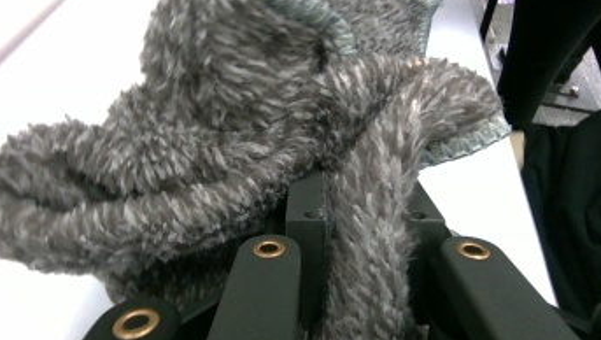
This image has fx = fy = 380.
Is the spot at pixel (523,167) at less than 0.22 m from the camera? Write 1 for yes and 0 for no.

0

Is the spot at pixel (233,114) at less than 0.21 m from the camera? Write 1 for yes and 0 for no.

1

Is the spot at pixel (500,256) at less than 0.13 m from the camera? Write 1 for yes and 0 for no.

1

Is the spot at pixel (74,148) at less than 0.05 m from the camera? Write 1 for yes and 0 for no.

0

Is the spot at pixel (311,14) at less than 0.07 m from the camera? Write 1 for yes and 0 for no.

0

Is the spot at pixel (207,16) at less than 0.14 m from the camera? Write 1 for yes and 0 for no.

1

